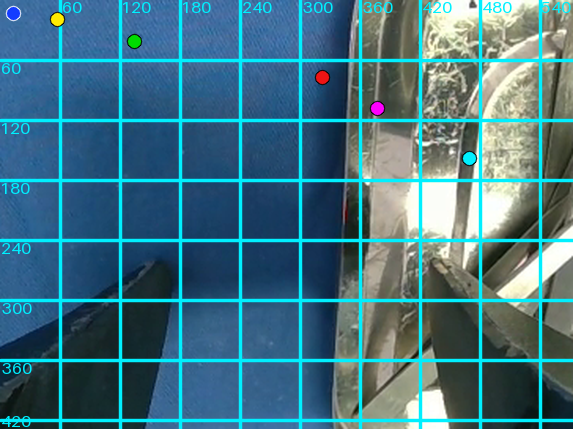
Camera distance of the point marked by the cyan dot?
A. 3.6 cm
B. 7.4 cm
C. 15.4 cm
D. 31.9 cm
C
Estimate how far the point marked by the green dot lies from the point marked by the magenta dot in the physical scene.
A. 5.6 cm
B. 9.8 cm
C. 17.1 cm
A
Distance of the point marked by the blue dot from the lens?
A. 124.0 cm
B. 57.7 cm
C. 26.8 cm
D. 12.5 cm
D
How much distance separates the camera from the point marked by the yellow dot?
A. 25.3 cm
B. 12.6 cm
B
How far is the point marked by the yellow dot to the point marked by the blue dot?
0.8 cm
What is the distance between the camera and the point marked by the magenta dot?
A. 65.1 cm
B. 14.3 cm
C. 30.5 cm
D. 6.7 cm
B
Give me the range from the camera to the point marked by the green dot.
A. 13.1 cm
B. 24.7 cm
A
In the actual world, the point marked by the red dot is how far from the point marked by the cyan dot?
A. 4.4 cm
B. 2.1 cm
A
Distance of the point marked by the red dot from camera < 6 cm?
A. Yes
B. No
B
